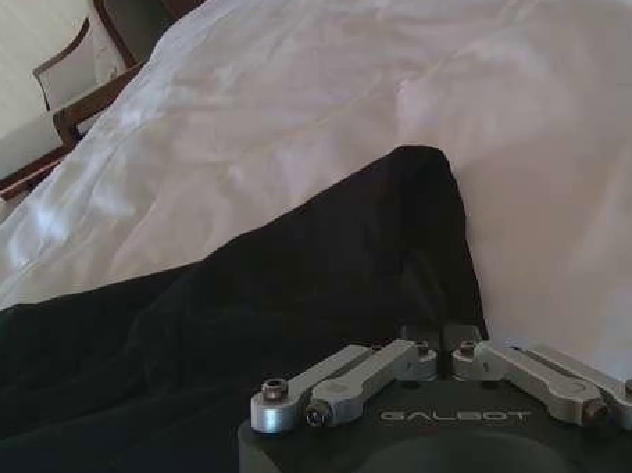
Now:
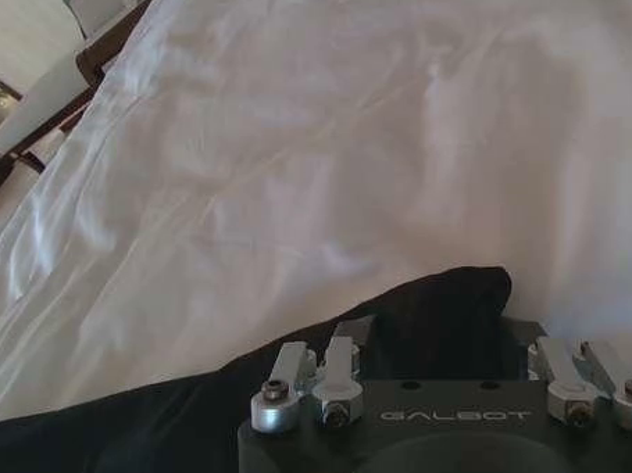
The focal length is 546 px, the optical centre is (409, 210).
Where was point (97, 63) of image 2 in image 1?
[76, 120]
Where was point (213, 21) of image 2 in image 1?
[217, 69]
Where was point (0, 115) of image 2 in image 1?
out of view
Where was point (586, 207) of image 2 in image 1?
[499, 125]
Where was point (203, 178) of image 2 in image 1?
[217, 160]
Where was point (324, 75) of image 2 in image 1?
[320, 92]
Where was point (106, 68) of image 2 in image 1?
[81, 126]
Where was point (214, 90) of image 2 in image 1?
[223, 109]
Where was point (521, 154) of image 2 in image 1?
[462, 109]
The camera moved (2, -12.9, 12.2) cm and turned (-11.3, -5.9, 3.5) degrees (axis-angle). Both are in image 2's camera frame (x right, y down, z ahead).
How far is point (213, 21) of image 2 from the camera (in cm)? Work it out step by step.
Match in image 1: (217, 69)
Lens distortion: small
Corrected for the turn = (217, 69) rotated by (11.3, 5.9, -3.5) degrees = (255, -36)
Disparity in y = -36 - 21 = -57 px
Pixels from centre = -36 - 210 = -246 px
Depth = (focal length * move down - pixels from centre * move ahead) / disparity = (546 * (-12.9) - (-246) * 12.2) / (-57) = (-7043.4 - (-3001.2)) / (-57) = -4042.2 / (-57) = 70.9 cm
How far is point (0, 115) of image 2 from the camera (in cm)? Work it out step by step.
Match in image 1: out of view, so can't triangulate
Estimated depth ≈ 478.1 cm
